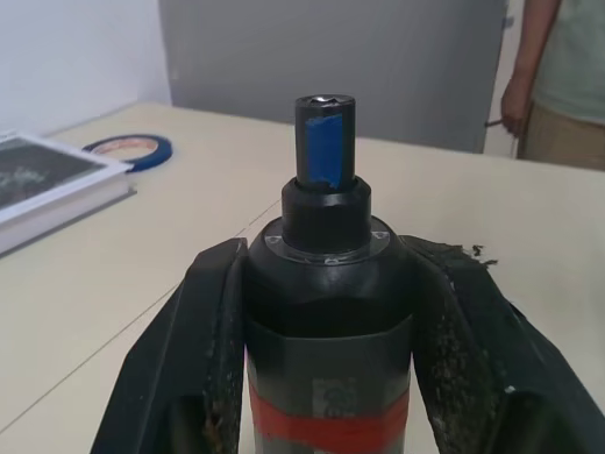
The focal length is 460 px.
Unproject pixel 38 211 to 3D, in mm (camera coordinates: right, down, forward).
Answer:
(-245, -14, 413)

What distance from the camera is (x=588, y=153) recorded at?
0.938 m

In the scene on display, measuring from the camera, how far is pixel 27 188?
0.438m

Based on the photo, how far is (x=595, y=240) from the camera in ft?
1.260

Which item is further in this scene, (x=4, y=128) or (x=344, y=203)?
(x=4, y=128)

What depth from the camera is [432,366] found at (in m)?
0.080

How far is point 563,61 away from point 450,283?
1.027 meters

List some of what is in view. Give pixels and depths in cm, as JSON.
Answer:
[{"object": "person", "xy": [589, 48], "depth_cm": 88.9}]

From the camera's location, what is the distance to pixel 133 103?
0.822 meters

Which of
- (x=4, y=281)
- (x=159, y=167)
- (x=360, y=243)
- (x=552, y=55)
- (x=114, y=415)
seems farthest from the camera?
(x=552, y=55)

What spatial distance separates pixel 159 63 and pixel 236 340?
900 mm

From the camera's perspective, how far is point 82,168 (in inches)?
19.00

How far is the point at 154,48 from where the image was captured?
2.775 ft

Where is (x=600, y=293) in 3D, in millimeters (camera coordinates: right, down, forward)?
(209, 47, 323)

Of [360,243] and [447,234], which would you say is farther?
[447,234]

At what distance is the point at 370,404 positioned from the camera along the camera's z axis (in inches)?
3.30

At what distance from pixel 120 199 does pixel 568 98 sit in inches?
34.85
